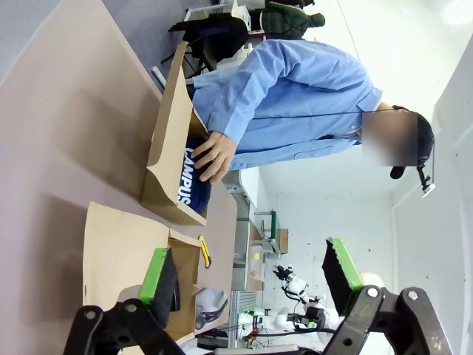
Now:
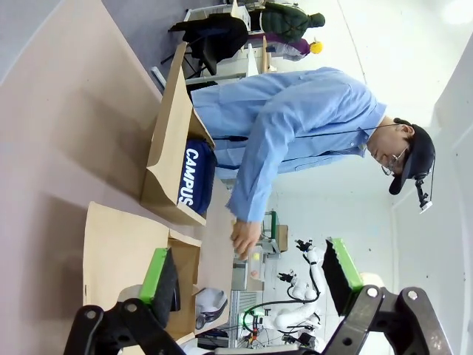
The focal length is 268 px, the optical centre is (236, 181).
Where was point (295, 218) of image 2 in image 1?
[295, 219]
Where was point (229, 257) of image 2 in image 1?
[229, 257]
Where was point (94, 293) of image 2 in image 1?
[93, 294]
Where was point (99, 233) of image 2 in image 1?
[99, 233]
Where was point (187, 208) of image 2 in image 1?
[187, 208]
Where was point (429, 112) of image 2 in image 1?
[429, 113]
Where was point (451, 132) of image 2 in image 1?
[451, 133]
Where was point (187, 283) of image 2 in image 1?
[187, 283]
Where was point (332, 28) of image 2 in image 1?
[332, 28]
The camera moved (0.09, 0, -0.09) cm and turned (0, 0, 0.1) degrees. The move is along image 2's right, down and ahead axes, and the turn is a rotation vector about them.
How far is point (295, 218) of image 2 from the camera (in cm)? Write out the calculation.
In image 1: (295, 219)
Lens distortion: small
Corrected for the turn = (295, 219) rotated by (0, 0, -0.1) degrees = (295, 219)
Disparity in y = 219 - 218 = 1 px, too small to triangulate
Depth by eye ≈ 367.5 cm
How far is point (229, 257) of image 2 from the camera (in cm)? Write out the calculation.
In image 1: (229, 257)
Lens distortion: small
Corrected for the turn = (229, 257) rotated by (0, 0, -0.1) degrees = (229, 257)
Disparity in x = 229 - 229 = 0 px, too small to triangulate
Depth by eye ≈ 117.5 cm
